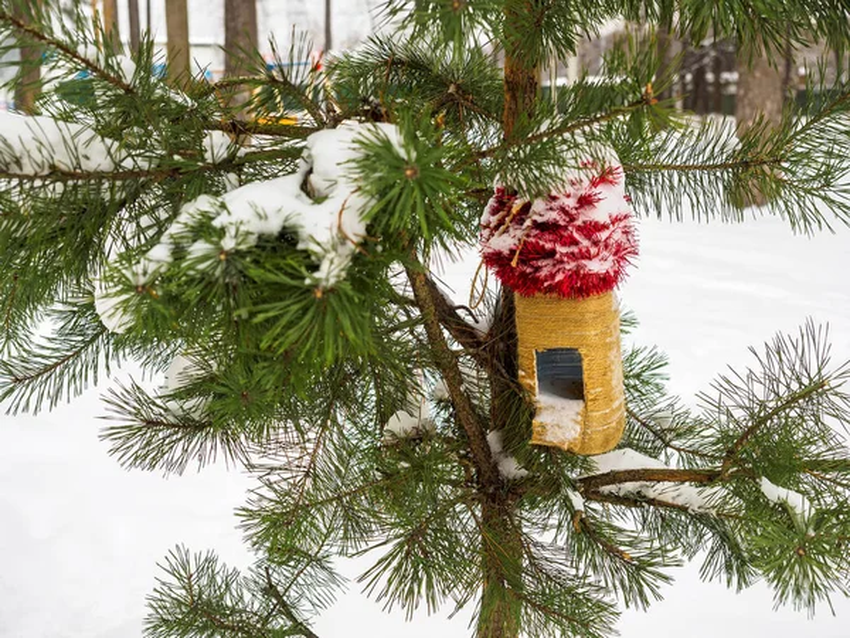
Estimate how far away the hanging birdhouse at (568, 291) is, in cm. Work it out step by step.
Edges: (548, 194), (602, 454)
Real size ~ 25.8 cm
Size in pixels = sqrt((602 - 548)**2 + (454 - 194)**2) = 266 px
Focal length ~ 840 px
Distance from the camera = focal length * real size / size in pixels = 840 * 25.8 / 266 = 81.5 cm
